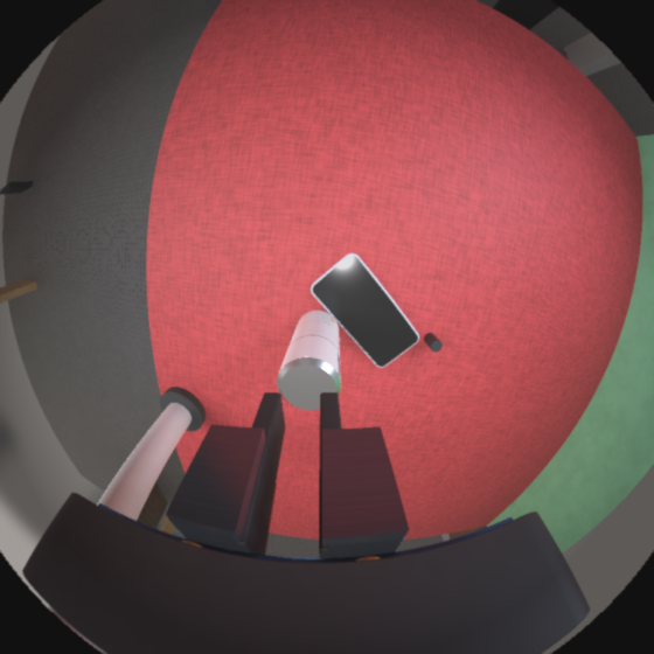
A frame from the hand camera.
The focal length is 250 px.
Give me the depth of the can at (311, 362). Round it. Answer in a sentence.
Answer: The camera is separated from the can at (311, 362) by 19 centimeters.
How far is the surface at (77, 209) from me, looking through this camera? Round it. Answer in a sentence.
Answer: The camera is separated from the surface at (77, 209) by 99 centimeters.
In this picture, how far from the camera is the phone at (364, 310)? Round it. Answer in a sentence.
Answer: Relative to the camera, the phone at (364, 310) sits at a depth of 30 centimeters.
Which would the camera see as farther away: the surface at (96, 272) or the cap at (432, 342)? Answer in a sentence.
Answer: Between the surface at (96, 272) and the cap at (432, 342), the one lying at greater depth is the surface at (96, 272).
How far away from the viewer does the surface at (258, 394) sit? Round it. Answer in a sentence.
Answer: The image puts the surface at (258, 394) at a depth of 36 centimeters.
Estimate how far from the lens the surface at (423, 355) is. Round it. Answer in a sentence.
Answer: From where the picture was taken, the surface at (423, 355) is about 33 centimeters away.
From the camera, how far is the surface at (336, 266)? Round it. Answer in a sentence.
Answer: Seen from the camera, the surface at (336, 266) lies at a depth of 28 centimeters.
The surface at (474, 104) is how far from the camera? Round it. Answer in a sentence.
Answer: From where the picture was taken, the surface at (474, 104) is about 20 centimeters away.
